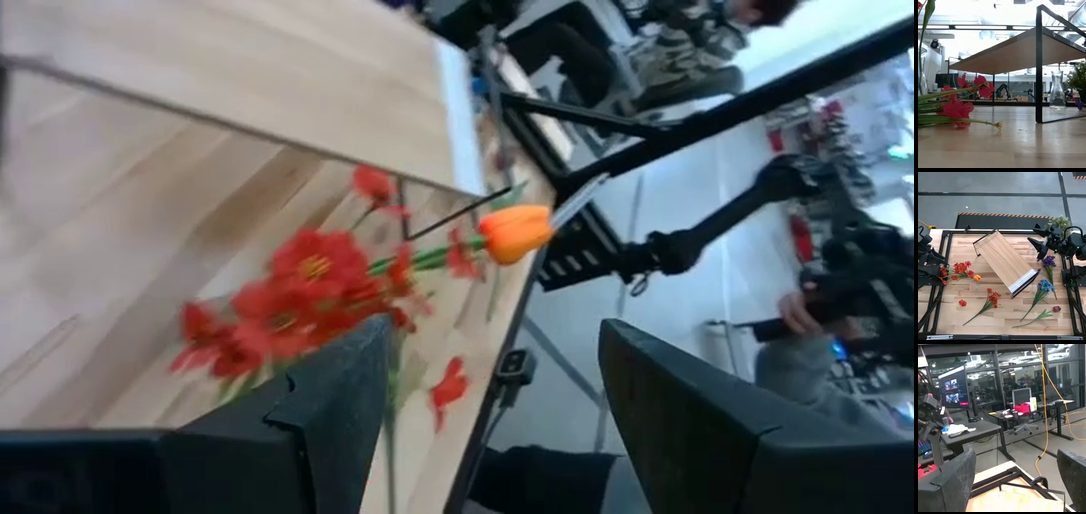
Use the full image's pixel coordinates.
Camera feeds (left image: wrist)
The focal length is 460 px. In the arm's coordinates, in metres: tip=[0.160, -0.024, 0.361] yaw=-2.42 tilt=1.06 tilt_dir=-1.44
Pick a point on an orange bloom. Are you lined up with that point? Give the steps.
Orange bloom: at (516, 227)
Going straight down, the gripper lands at: (128, 441)
Gap right in the picture ≈ 0.103 m
Gap up in the picture ≈ 0.103 m
Picture right, in the arm's axes = (cos(yaw), sin(yaw)) = (cos(-2.42), sin(-2.42)) = (-0.751, -0.661)
Picture up, in the arm's axes = (-sin(yaw), cos(yaw)) = (0.661, -0.751)
Move = gap right × picture right + gap up × picture up = 0.103 × (-0.751, -0.661) + 0.103 × (0.661, -0.751) = (-0.009, -0.145) m
Goal = tip + move = (0.160, -0.024) + (-0.009, -0.145) = (0.151, -0.169) m
Length of the move = √((-0.009)² + (-0.145)²) = 0.145 m
Lined up (within 0.02 m)? 0.145 ≥ 0.02, so no
